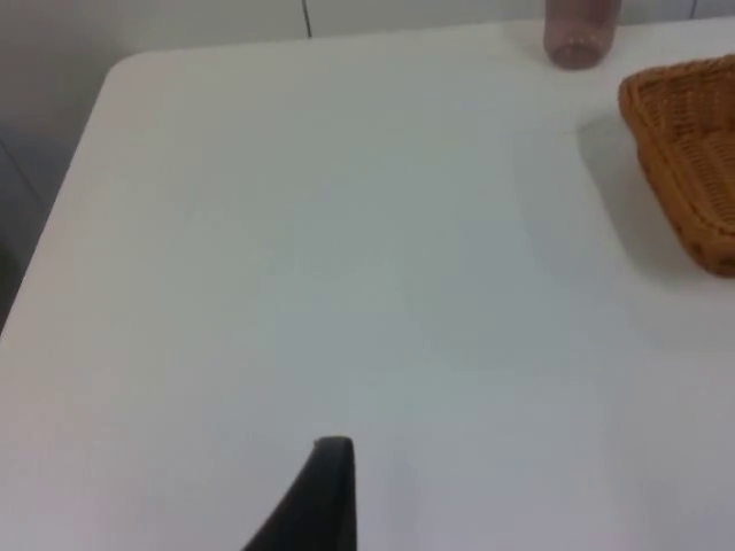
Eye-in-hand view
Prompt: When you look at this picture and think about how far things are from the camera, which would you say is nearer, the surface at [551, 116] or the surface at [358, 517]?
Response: The surface at [358, 517].

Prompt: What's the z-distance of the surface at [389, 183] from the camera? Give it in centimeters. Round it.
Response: Roughly 59 cm.

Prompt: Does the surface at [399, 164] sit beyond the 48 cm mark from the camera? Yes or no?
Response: Yes.

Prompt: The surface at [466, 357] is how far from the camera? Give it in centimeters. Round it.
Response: Roughly 47 cm.

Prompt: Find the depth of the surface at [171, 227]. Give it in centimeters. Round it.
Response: Roughly 58 cm.

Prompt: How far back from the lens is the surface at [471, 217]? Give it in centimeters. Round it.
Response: Roughly 56 cm.

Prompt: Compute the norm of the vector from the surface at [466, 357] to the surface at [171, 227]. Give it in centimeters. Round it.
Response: Roughly 27 cm.

